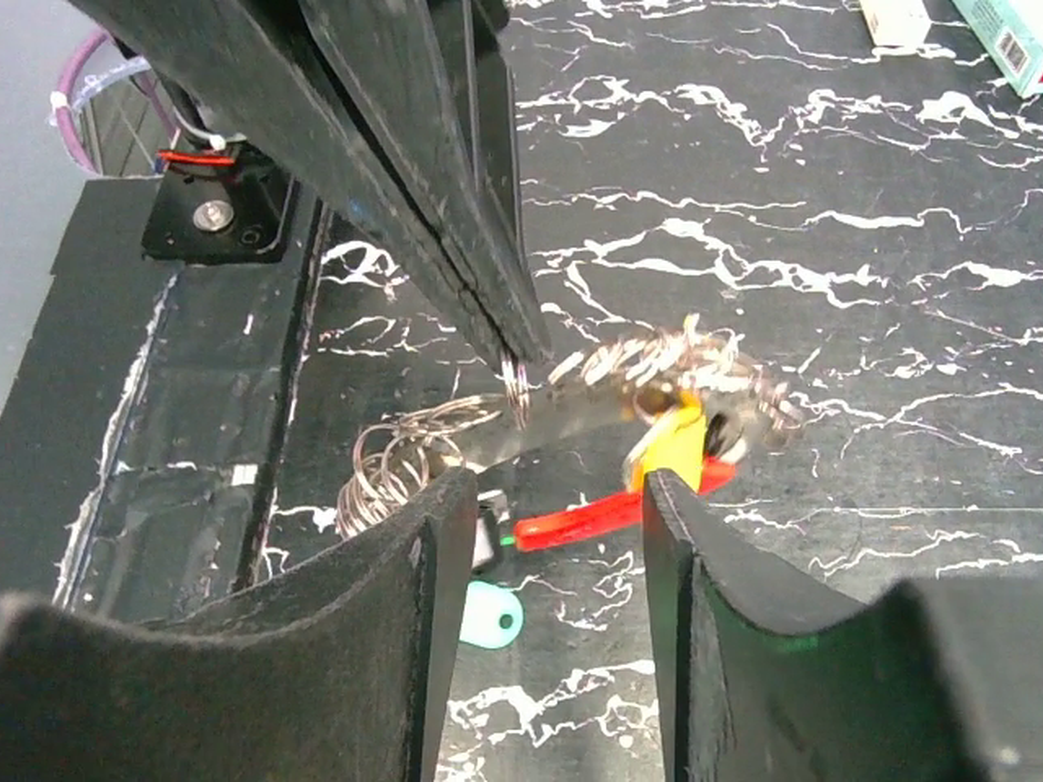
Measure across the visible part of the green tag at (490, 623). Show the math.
Real span ~ 2.3 cm
Edges: (484, 648), (500, 586)
Span in pixels = sqrt((500 - 484)**2 + (648 - 586)**2) = 64 px
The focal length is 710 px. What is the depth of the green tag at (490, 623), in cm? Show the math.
Distance = focal length * real span / span in pixels = 710 * 2.3 / 64 = 25.5 cm
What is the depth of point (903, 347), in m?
0.338
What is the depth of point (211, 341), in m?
0.333
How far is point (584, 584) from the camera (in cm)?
28.2
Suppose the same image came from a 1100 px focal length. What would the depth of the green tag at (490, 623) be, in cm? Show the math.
Distance = focal length * real span / span in pixels = 1100 * 2.3 / 64 = 39.5 cm
